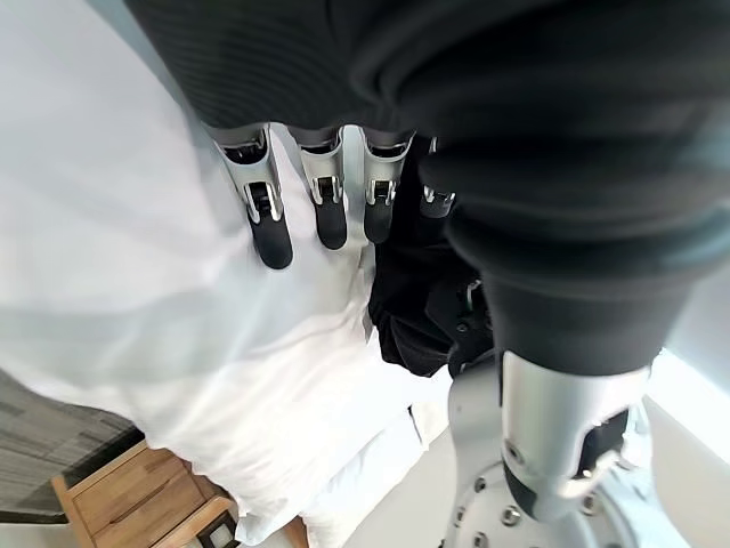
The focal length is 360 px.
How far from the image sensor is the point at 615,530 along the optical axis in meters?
0.129

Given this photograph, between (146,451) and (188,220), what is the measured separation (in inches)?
50.08

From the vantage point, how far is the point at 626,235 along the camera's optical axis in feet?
0.172

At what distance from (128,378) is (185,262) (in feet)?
0.206

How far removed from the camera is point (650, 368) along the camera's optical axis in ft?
0.224

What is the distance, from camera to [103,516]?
3.391ft

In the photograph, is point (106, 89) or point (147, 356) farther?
point (147, 356)

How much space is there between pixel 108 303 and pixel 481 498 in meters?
0.174

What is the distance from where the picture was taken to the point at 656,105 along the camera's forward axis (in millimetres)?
42

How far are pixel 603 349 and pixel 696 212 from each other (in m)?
0.025

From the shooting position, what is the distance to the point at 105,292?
0.455 feet

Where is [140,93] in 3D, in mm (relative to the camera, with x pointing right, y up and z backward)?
(-75, 65, -116)

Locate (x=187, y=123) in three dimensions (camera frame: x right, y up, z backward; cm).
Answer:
(-6.6, 6.1, -12.8)

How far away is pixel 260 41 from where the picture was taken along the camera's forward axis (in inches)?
2.48

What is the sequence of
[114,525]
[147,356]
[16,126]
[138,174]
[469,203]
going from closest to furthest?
[469,203], [16,126], [138,174], [147,356], [114,525]

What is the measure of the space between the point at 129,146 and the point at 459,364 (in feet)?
0.565

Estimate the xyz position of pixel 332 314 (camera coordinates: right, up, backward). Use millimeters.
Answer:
(-27, -14, -240)

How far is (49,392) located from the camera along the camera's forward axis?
15.3cm

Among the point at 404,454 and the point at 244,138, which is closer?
the point at 244,138

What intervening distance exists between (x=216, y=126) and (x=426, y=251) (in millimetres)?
126

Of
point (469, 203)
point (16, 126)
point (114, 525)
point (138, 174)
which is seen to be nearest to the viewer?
point (469, 203)

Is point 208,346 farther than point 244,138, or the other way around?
point 208,346

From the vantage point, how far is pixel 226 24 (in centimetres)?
6.1
